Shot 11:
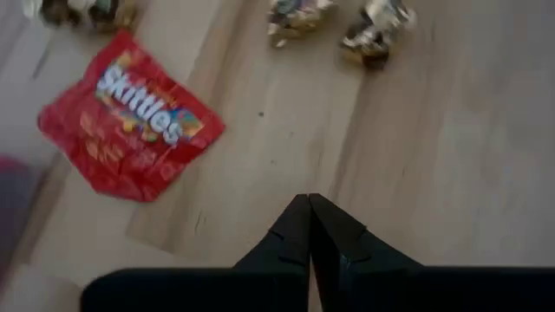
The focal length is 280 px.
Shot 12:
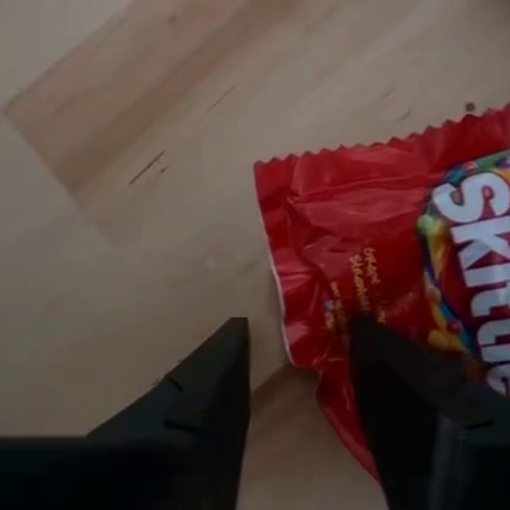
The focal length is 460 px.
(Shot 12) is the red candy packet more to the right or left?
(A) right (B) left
(A) right

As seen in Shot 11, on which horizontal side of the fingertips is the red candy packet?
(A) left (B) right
(A) left

